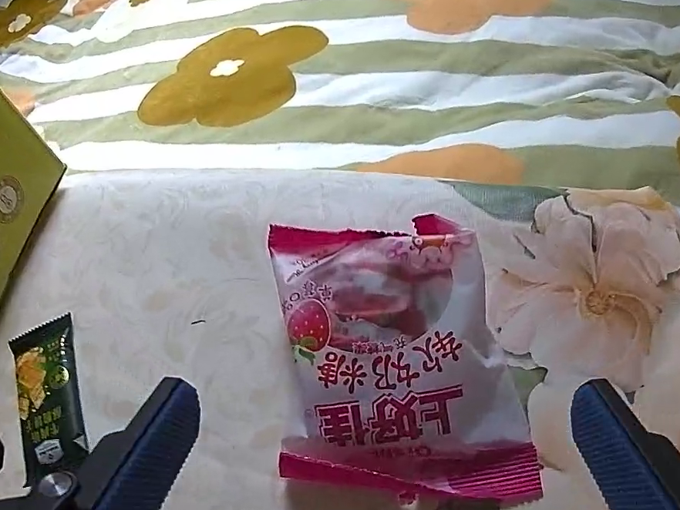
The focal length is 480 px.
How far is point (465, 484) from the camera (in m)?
0.167
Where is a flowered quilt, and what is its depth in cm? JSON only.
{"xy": [489, 46], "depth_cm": 60.1}
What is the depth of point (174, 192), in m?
0.281
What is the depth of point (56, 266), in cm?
26.5
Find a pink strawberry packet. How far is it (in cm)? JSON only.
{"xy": [409, 404], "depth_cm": 16.9}
